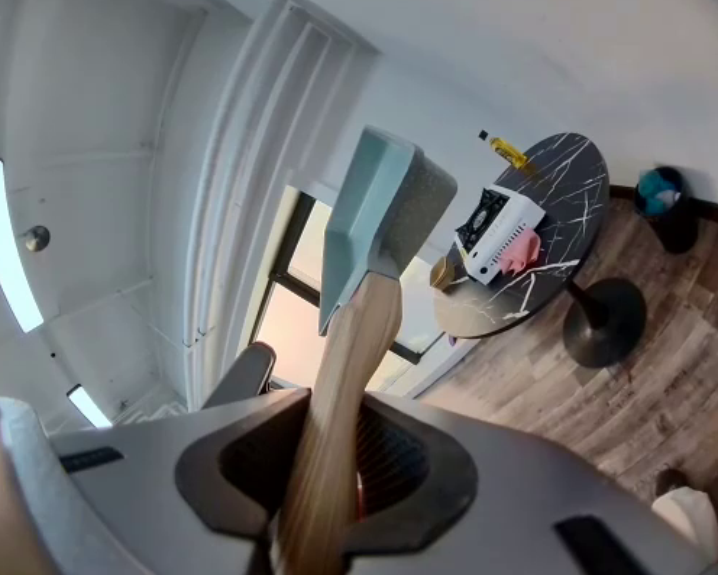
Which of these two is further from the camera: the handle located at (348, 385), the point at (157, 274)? The point at (157, 274)
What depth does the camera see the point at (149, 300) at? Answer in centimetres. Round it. Approximately 225 centimetres
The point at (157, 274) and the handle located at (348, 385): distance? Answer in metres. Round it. Approximately 3.09 metres
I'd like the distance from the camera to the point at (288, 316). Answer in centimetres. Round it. Approximately 234 centimetres
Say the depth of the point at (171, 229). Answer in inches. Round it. Approximately 67 inches
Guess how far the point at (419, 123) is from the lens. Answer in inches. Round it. Approximately 44 inches
